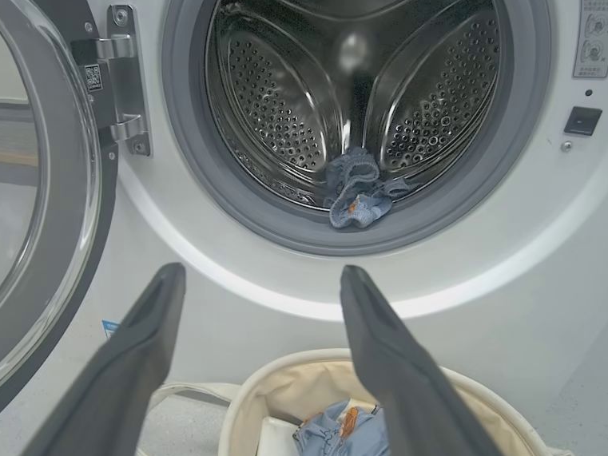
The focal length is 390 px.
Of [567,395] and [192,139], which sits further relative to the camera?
[567,395]

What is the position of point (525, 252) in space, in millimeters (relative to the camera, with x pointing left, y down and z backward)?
(-228, 26, -414)

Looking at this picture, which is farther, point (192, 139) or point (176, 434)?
point (176, 434)

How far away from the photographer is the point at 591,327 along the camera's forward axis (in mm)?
429

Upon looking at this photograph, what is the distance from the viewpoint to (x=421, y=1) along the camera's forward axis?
2.251ft

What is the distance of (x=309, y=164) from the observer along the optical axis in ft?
2.796

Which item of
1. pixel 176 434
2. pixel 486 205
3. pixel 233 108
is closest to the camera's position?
pixel 486 205

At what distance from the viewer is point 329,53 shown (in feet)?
2.472

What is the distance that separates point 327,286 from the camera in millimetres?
491

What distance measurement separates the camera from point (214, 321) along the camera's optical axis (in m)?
0.531

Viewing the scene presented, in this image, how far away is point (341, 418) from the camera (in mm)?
468

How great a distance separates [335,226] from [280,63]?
44.6 cm

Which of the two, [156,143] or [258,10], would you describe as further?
[258,10]

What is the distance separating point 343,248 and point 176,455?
418 mm

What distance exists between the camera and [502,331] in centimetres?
45.0

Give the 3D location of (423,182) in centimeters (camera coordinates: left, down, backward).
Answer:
(-13.8, -5.2, -46.8)

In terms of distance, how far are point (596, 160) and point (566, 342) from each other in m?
0.208

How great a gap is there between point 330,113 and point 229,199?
40.9cm

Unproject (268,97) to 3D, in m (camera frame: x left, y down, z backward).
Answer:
(0.074, -0.265, -0.818)

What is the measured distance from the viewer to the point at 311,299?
1.648 ft

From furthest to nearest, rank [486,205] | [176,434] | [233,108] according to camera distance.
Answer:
[233,108] → [176,434] → [486,205]

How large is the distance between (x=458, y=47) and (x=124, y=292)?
2.223 feet

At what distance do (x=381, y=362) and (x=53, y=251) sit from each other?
31.3 cm
